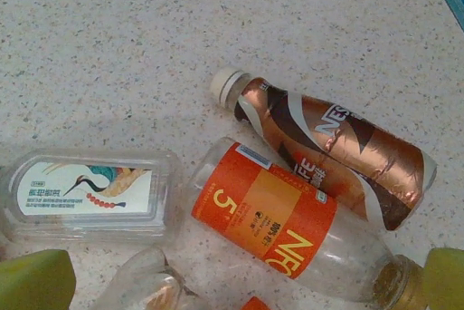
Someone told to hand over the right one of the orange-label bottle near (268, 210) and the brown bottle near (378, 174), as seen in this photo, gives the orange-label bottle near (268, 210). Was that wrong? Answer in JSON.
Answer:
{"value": "yes"}
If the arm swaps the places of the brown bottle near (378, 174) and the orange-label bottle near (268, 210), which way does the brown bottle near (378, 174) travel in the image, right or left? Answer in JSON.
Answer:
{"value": "left"}
